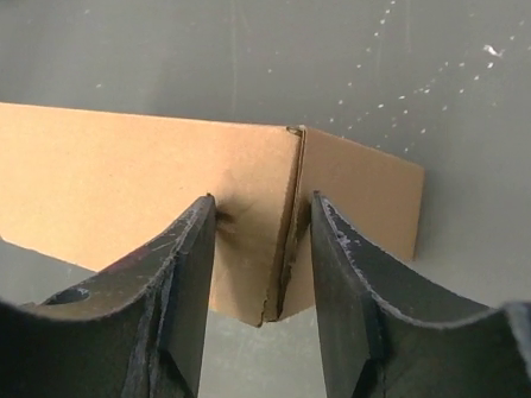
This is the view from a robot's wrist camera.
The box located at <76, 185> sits 84 millimeters from the gripper's fingertips.
